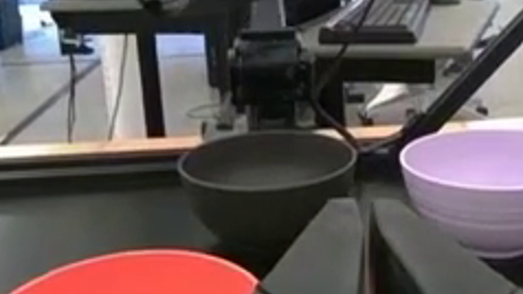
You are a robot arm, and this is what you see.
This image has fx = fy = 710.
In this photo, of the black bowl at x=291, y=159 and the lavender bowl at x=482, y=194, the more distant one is the black bowl.
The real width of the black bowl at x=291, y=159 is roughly 126 millimetres.
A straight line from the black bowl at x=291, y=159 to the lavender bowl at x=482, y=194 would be 213 millimetres long.
